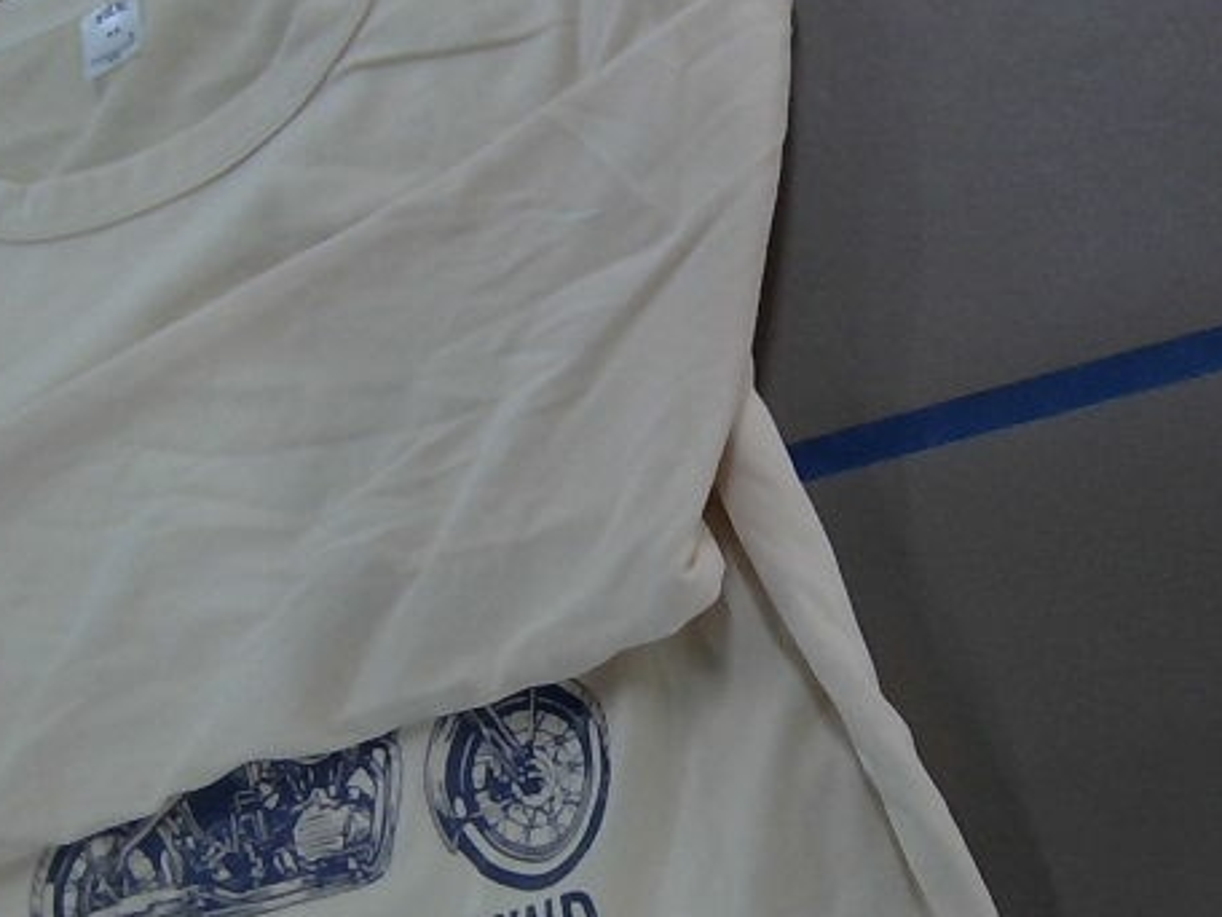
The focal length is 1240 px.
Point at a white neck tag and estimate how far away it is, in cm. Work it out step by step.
Location: (111, 30)
Endpoints: (80, 50), (140, 20)
Size in pixels = √((140 − 80)² + (50 − 20)²) = 67 px
Actual size ≈ 2.1 cm
Distance = focal length × actual size ÷ size in pixels = 1240 × 2.1 ÷ 67 = 38.9 cm
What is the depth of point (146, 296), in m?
0.35
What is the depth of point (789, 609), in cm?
29.1
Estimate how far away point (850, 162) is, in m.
0.31
